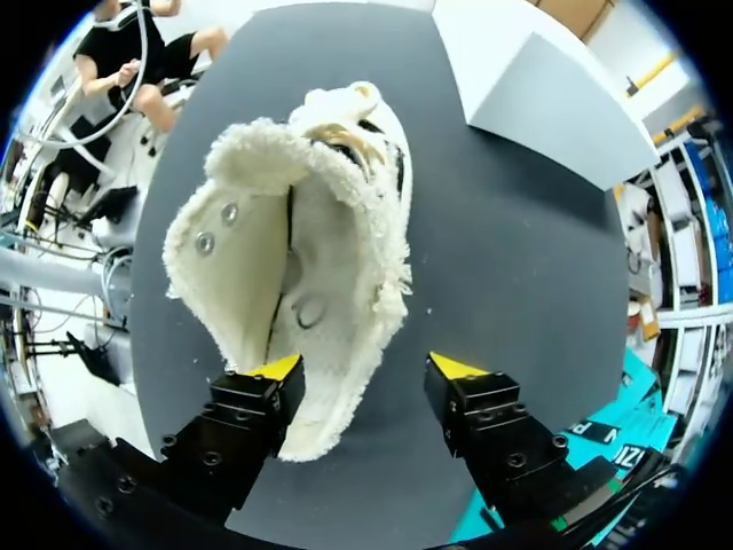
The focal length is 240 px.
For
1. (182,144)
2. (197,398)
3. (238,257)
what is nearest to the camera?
(238,257)

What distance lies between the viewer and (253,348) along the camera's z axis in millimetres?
128

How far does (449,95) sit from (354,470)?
1.294ft

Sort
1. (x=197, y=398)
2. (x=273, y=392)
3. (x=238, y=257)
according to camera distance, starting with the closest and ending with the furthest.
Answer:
(x=273, y=392), (x=238, y=257), (x=197, y=398)

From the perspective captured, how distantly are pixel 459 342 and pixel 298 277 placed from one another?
5.28 inches

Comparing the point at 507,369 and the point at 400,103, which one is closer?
the point at 507,369

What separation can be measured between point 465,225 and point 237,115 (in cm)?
25.2

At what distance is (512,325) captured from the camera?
0.187m

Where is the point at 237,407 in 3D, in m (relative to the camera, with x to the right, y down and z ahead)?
(-0.044, 0.046, 0.064)

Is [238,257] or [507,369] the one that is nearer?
[238,257]

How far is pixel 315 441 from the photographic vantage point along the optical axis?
120 mm

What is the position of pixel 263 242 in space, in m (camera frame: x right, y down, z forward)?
(-0.059, -0.017, 0.130)

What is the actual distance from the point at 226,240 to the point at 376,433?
0.173 meters

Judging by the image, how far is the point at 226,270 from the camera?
103mm

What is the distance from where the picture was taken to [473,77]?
7.15 inches

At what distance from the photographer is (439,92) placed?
8.51 inches

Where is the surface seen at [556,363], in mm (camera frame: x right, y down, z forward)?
(202, 98, 186)

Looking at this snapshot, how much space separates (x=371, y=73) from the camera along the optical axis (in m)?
0.211

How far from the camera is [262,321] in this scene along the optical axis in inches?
5.49

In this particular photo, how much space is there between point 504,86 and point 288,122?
206 millimetres

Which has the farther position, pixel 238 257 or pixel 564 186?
pixel 564 186

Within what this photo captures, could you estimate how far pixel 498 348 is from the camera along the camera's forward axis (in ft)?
0.600

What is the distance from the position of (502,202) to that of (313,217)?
175 millimetres
